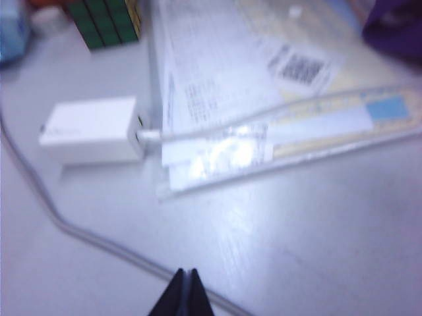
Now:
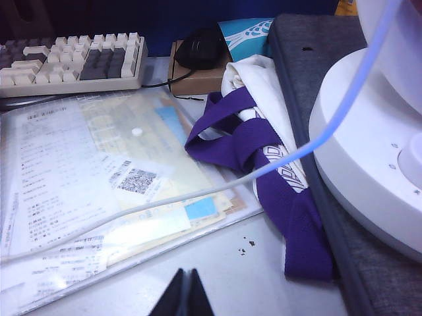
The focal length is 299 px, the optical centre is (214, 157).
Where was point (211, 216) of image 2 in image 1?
[401, 119]
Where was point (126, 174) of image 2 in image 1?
[287, 60]
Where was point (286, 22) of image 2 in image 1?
out of view
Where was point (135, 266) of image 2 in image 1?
[303, 163]
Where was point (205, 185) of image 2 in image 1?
[389, 81]
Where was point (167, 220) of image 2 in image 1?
[342, 117]
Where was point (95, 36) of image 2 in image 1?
out of view
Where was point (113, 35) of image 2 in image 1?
out of view
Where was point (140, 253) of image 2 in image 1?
[310, 149]
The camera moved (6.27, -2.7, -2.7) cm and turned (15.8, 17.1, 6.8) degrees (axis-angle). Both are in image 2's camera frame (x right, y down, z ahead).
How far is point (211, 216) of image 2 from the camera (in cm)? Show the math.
Match in image 1: (401, 119)
Lens distortion: small
Corrected for the turn = (401, 119) rotated by (-15.8, -17.1, -6.8) degrees = (293, 188)
Shift in x = 293 - 211 = 82 px
Pixels from centre = 293 - 214 = 79 px
Depth = (focal length * move right - pixels from centre * move ahead) / shift = (299 * 6.27 - 79 * (-2.7)) / 82 = (1874.73 - (-213.3)) / 82 = 2088.03 / 82 = 25.5 cm
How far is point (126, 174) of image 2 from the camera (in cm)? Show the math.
Match in image 1: (287, 60)
Lens distortion: small
Corrected for the turn = (287, 60) rotated by (-15.8, -17.1, -6.8) degrees = (188, 145)
Shift in x = 188 - 126 = 62 px
Pixels from centre = 188 - 214 = -26 px
Depth = (focal length * move right - pixels from centre * move ahead) / shift = (299 * 6.27 - (-26) * (-2.7)) / 62 = (1874.73 - 70.2) / 62 = 1804.53 / 62 = 29.1 cm
